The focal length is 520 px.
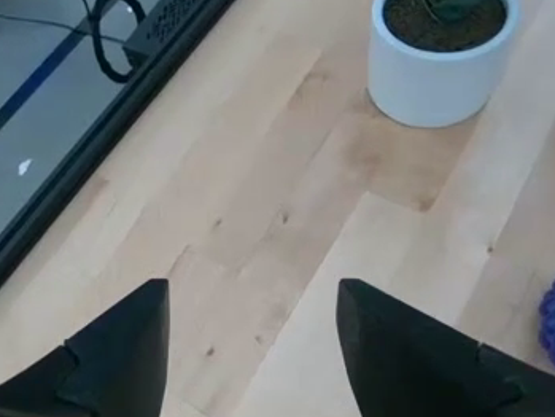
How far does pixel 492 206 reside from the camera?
0.38 meters

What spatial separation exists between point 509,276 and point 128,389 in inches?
12.99

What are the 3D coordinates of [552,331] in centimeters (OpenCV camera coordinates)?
(15.1, 6.9, 30.4)

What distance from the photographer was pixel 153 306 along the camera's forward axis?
0.09m

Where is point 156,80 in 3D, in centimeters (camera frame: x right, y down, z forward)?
(-10.9, -11.5, 45.4)

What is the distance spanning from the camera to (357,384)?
0.10 meters

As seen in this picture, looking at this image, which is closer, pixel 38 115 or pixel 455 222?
pixel 455 222

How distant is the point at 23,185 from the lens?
5.197ft

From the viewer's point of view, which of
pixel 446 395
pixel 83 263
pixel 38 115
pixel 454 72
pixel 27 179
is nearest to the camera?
pixel 446 395

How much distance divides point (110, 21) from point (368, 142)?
1.66m

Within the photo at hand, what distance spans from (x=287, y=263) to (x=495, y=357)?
0.30m

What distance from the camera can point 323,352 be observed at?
33.9 cm

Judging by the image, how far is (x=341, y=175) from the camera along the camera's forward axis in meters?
0.40

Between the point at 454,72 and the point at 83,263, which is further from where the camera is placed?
the point at 83,263

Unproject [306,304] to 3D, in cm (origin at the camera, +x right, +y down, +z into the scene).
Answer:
(1.8, 6.6, 35.5)

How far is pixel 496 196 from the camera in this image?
1.245 feet

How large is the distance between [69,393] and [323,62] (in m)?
0.43

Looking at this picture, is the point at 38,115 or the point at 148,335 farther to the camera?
the point at 38,115

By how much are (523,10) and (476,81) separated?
5.21 inches

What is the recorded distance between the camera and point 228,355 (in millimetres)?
344

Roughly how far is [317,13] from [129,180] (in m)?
0.23

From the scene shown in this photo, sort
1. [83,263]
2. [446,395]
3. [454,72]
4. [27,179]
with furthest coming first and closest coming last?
[27,179] → [83,263] → [454,72] → [446,395]

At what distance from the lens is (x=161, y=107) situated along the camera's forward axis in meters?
0.45
